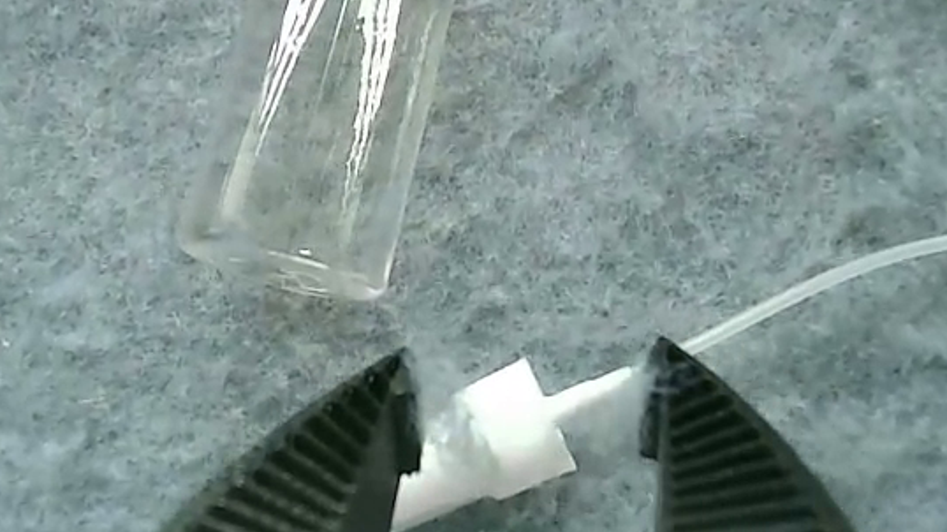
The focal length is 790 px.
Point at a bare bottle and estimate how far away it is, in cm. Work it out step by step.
Pixel: (294, 205)
Opposite edges: (239, 32), (434, 80)
Size in the image = sqrt((434 - 239)**2 + (80 - 32)**2) = 201 px
Physical size ~ 5.0 cm
Distance = focal length * physical size / size in the image = 790 * 5.0 / 201 = 19.7 cm
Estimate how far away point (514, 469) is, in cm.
15.0
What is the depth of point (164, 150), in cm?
18.9
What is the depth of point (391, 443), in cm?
12.0
